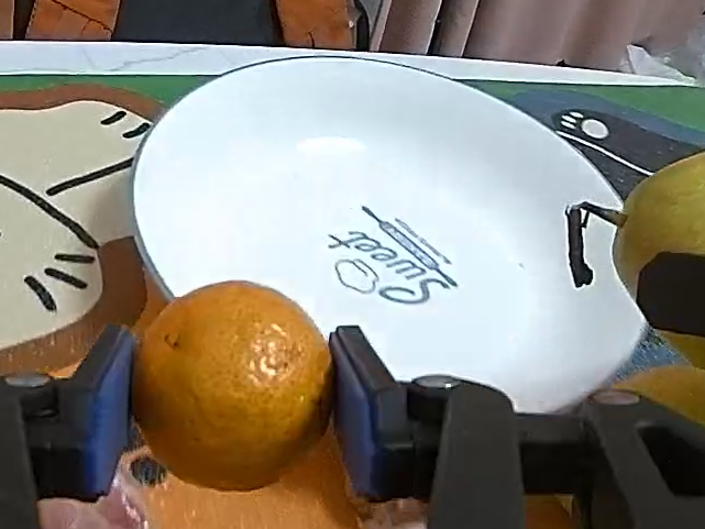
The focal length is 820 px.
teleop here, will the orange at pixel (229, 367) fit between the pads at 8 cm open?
yes
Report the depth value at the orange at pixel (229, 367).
The depth is 12.4 cm.
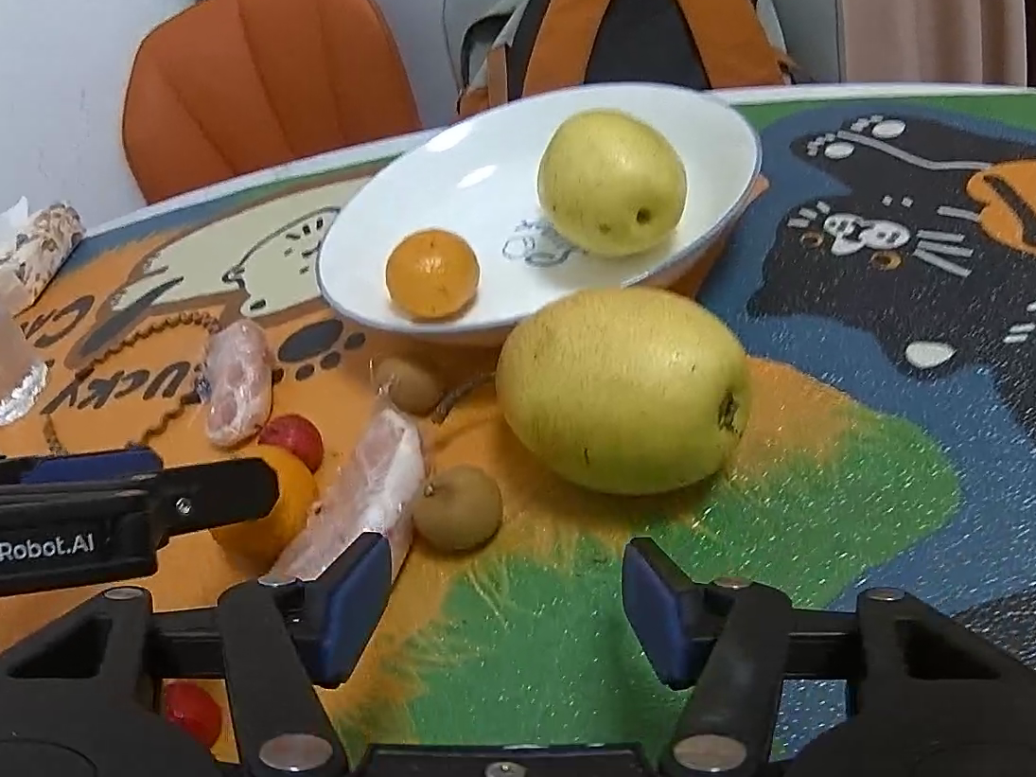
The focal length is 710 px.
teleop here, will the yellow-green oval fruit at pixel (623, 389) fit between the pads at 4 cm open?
no
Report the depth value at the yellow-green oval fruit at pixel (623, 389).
The depth is 18.4 cm.
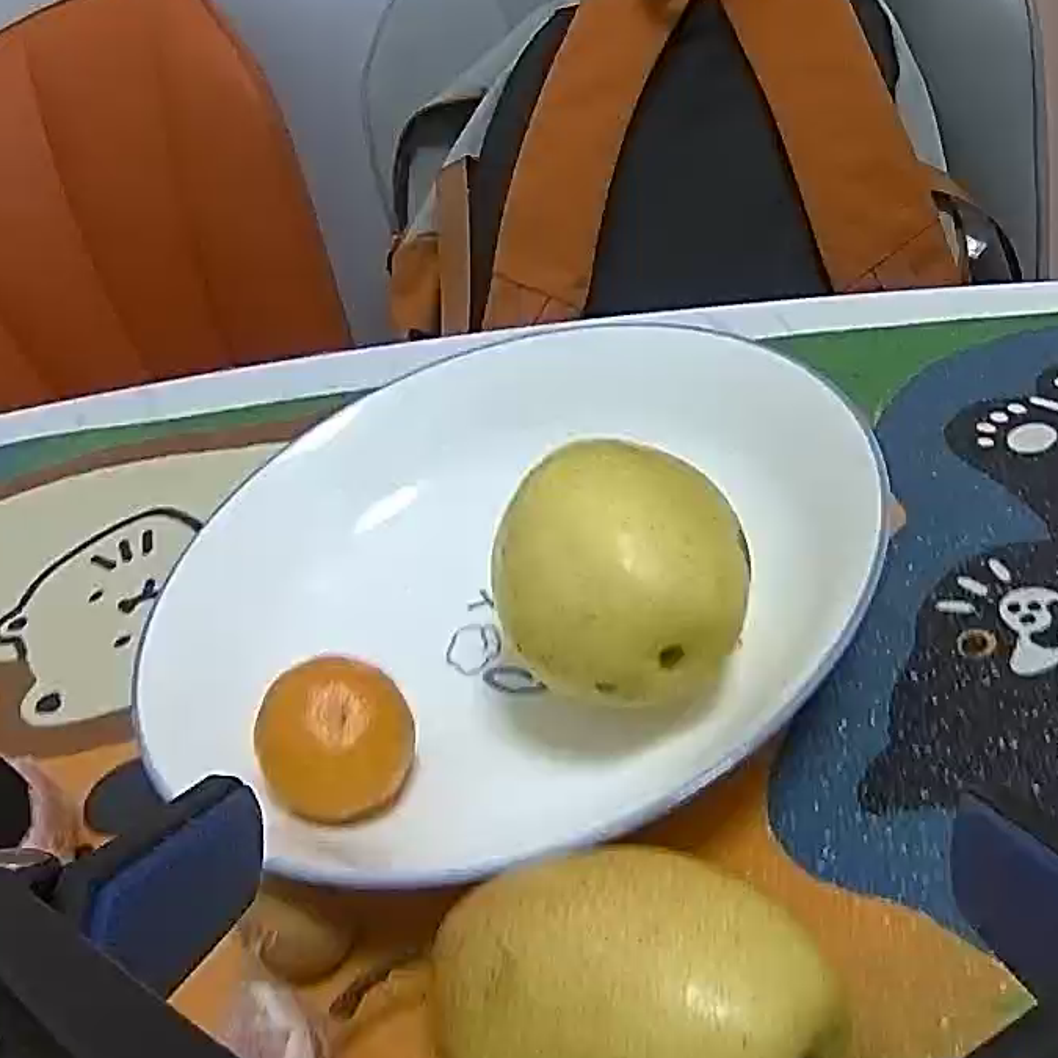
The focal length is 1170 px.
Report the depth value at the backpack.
The depth is 66.8 cm.
